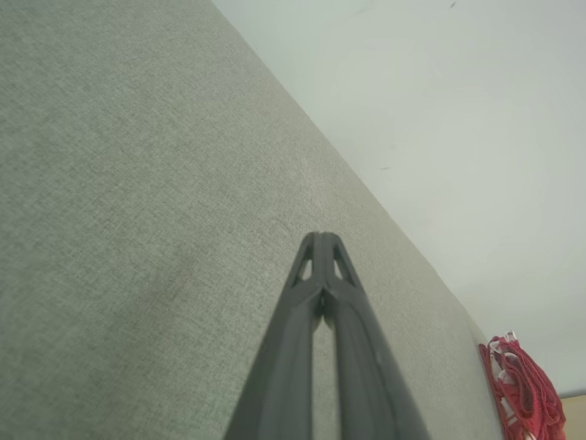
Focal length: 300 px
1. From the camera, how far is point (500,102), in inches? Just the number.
20.9
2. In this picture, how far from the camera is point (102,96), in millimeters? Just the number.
174
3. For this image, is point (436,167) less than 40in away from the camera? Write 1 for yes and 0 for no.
1
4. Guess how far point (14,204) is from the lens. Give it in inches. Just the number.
4.8
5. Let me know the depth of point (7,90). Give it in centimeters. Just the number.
13.9
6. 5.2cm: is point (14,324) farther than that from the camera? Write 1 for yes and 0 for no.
1
